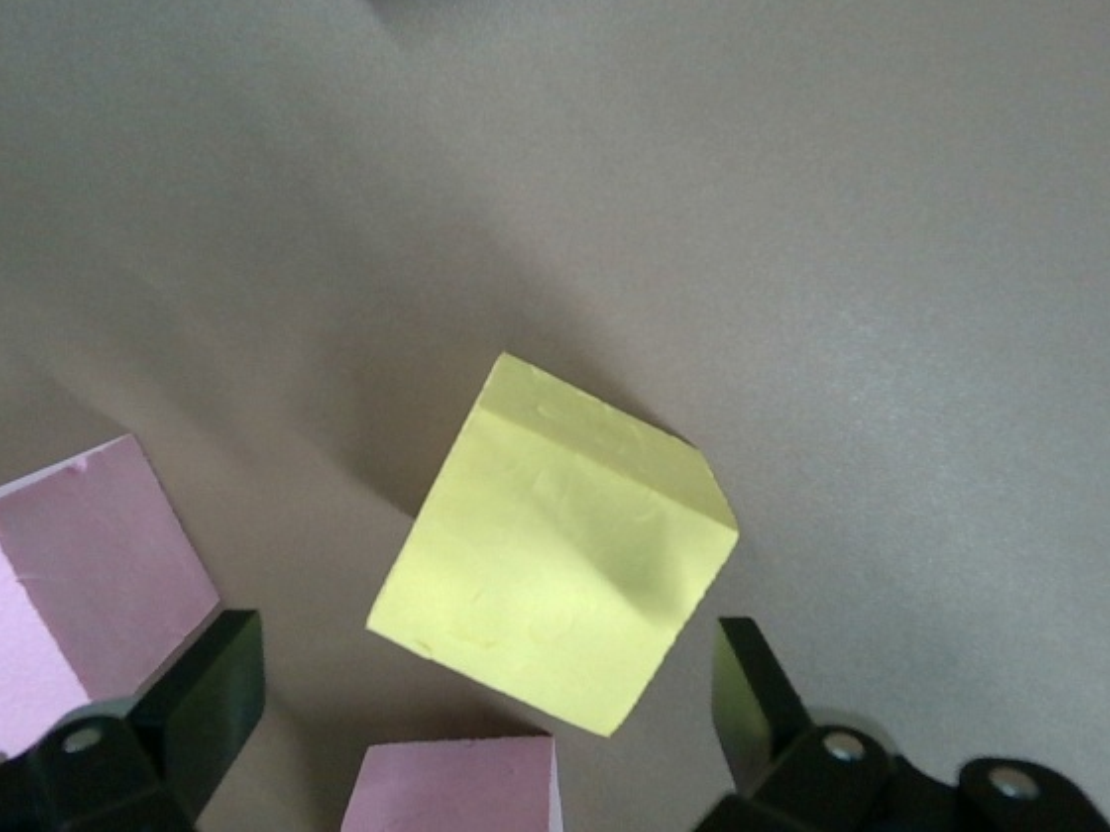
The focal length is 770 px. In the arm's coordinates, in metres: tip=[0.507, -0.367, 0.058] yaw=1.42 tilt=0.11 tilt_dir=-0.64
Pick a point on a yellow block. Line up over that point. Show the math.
Yellow block: at (552, 565)
Spot straight below the gripper: (492, 638)
Offset right in the picture ~ 0.013 m
Offset up in the picture ~ 0.018 m
Picture right, in the arm's axes = (cos(yaw), sin(yaw)) = (cos(1.42), sin(1.42)) = (0.150, 0.989)
Picture up, in the arm's axes = (-sin(yaw), cos(yaw)) = (-0.989, 0.150)
Move = offset right * picture right + offset up * picture up = 0.013 * (0.150, 0.989) + 0.018 * (-0.989, 0.150) = (-0.016, 0.016) m
Goal = tip + move = (0.507, -0.367) + (-0.016, 0.016) = (0.491, -0.351) m
Distance to move = sqrt((-0.016)**2 + 0.016**2) = 0.023 m
Lined up before the move (within 0.02 m)? 0.023 >= 0.02, so no
